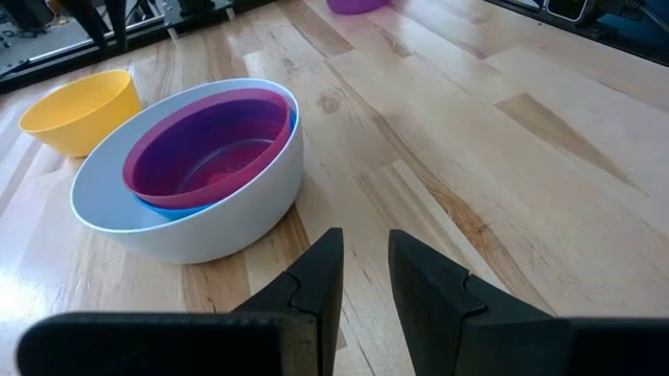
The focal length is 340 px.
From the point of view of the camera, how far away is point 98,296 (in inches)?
9.10

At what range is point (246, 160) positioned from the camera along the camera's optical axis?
11.34 inches

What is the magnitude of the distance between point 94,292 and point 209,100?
0.166 meters

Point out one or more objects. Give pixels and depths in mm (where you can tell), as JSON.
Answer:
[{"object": "blue bowl", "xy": [176, 213]}, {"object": "white bowl", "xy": [226, 213], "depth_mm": 187}, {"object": "pink bowl", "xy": [209, 146], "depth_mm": 289}]

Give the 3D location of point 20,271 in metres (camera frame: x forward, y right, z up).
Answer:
(0.264, -0.250, -0.063)

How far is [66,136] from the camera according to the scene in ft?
1.112

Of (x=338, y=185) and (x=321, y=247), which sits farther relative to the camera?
(x=338, y=185)

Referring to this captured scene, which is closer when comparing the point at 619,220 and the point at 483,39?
the point at 619,220

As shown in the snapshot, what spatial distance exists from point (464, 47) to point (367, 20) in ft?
0.558

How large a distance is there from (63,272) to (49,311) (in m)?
0.033

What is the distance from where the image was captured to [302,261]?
80mm

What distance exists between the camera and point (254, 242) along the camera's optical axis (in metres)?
0.236

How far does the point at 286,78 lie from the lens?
399 millimetres

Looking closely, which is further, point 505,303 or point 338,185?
point 338,185

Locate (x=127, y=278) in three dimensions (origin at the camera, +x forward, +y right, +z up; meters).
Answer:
(0.238, -0.149, -0.062)

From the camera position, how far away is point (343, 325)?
0.598 feet

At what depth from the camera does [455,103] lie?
0.297 m

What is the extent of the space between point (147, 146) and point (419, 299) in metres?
0.244
